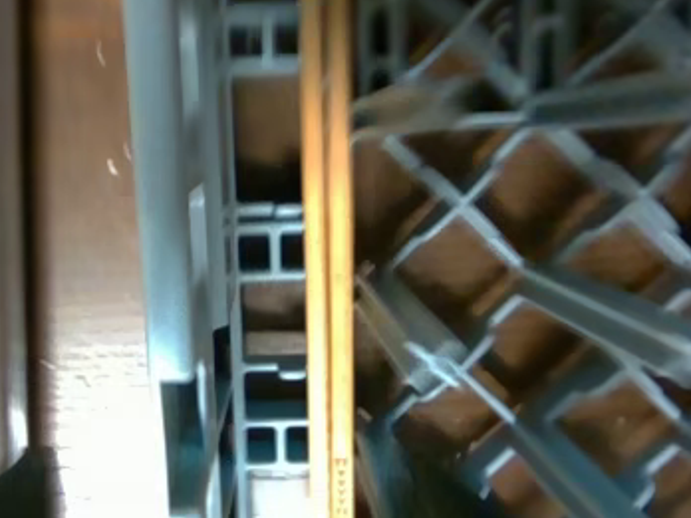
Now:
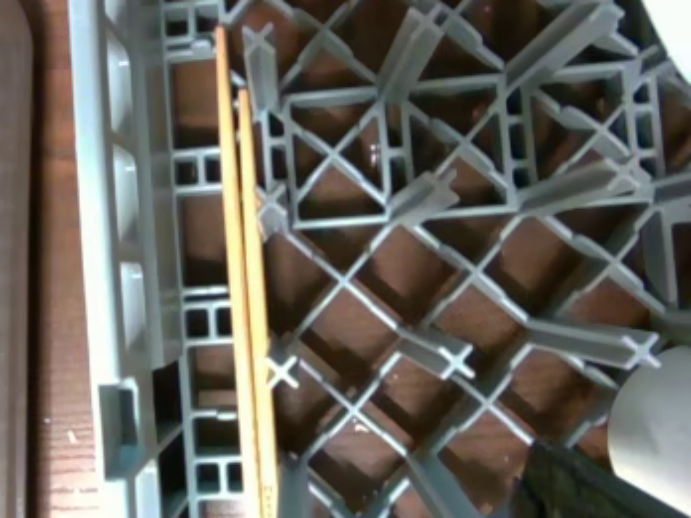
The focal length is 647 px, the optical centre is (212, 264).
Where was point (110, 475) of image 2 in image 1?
[176, 506]
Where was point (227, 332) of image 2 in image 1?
[295, 265]
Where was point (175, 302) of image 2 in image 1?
[227, 223]
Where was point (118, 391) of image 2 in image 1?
[181, 389]
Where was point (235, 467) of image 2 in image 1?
[297, 433]
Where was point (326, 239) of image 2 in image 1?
[437, 144]
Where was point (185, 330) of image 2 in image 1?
[238, 262]
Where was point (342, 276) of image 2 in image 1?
[457, 200]
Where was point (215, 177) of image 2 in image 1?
[288, 50]
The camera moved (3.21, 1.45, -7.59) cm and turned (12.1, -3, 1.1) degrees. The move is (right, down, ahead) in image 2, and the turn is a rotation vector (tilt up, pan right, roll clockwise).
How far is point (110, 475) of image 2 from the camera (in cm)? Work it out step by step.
In image 1: (176, 506)
Lens distortion: small
Corrected for the turn = (176, 506) rotated by (-12.1, 3, -1.1) degrees = (214, 678)
Parallax in y = 678 - 475 = 203 px
Pixels from centre = 678 - 264 = 414 px
Depth = (focal length * move down - pixels from centre * move ahead) / parallax = (647 * 1.45 - 414 * (-7.59)) / 203 = (938.15 - (-3142.26)) / 203 = 4080.41 / 203 = 20.1 cm
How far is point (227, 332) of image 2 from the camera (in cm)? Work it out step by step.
In image 1: (295, 265)
Lens distortion: small
Corrected for the turn = (295, 265) rotated by (-12.1, 3, -1.1) degrees = (333, 402)
Parallax in x = 333 - 227 = 106 px
Pixels from centre = 333 - 212 = 121 px
Depth = (focal length * move right - pixels from centre * move ahead) / parallax = (647 * 3.21 - 121 * (-7.59)) / 106 = (2076.87 - (-918.39)) / 106 = 2995.26 / 106 = 28.3 cm
